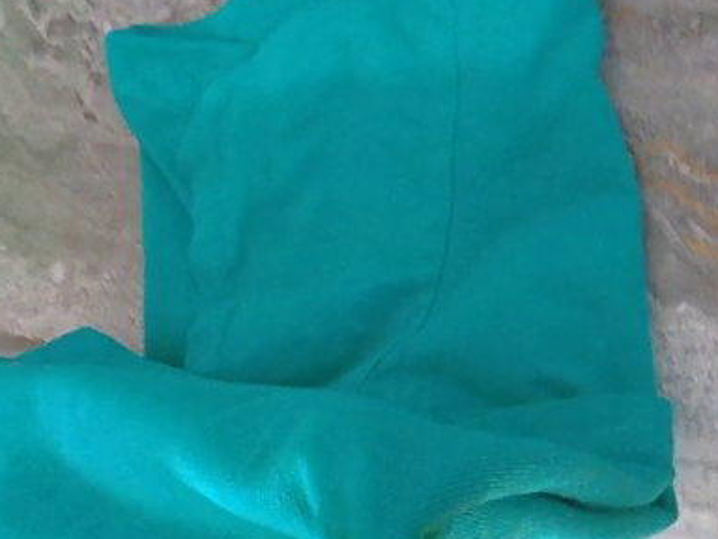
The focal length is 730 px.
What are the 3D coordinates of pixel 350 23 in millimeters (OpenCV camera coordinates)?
(-3, -92, 279)

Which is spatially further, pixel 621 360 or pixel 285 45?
pixel 285 45

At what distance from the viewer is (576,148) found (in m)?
0.232

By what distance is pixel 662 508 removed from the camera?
190 millimetres

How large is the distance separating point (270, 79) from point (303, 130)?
1.09 inches

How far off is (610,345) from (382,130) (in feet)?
0.366

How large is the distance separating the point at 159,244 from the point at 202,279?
0.036m

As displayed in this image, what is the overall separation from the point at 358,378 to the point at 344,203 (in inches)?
2.58

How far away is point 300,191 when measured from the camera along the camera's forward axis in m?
0.281

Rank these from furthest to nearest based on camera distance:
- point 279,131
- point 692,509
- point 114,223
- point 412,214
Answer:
point 114,223 > point 279,131 > point 412,214 > point 692,509

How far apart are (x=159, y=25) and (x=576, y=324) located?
0.827 ft

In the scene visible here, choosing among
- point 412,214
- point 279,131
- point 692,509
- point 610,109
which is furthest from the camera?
point 279,131

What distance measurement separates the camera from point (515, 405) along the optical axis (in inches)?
8.53

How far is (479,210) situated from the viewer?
244 millimetres

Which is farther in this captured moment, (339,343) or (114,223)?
(114,223)

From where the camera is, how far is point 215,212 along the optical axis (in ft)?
0.985

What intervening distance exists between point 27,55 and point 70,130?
67 millimetres

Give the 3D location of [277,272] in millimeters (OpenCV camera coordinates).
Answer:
(-31, 1, 281)

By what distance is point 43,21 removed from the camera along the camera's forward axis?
0.411 metres

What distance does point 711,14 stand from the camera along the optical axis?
225 millimetres

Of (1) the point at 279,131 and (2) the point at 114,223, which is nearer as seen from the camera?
(1) the point at 279,131

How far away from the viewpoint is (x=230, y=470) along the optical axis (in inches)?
5.49

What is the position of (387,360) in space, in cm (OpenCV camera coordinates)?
(1.0, 3.1, 24.4)
